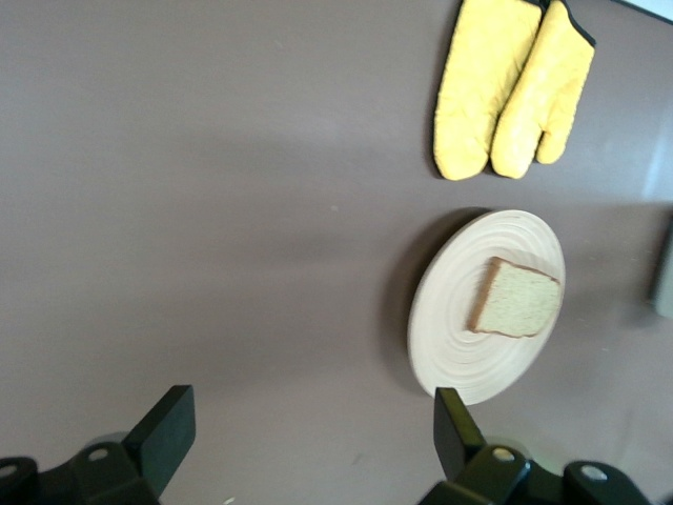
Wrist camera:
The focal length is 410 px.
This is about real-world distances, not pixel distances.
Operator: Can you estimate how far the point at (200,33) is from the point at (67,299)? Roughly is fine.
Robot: 0.27 m
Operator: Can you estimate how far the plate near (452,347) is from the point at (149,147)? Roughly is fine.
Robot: 0.47 m
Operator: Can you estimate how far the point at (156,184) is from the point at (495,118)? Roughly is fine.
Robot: 0.42 m
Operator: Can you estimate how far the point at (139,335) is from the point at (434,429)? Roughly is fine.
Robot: 0.35 m
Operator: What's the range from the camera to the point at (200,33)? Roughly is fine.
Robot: 0.37 m
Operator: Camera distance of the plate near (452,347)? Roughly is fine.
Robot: 0.60 m
